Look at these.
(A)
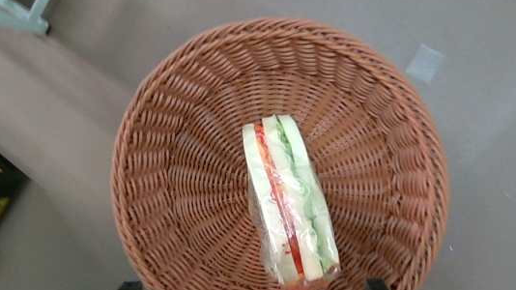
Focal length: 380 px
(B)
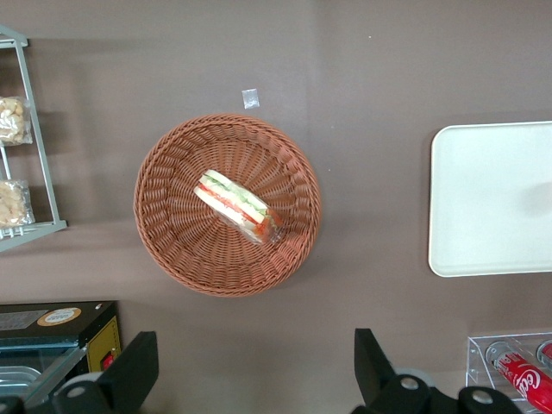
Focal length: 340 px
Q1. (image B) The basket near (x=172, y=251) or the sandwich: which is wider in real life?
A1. The basket

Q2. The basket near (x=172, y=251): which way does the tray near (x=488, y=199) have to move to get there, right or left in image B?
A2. Left

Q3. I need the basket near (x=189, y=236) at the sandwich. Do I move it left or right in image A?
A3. Right

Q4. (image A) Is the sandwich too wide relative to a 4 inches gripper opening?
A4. No

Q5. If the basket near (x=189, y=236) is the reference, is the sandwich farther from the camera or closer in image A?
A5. Closer

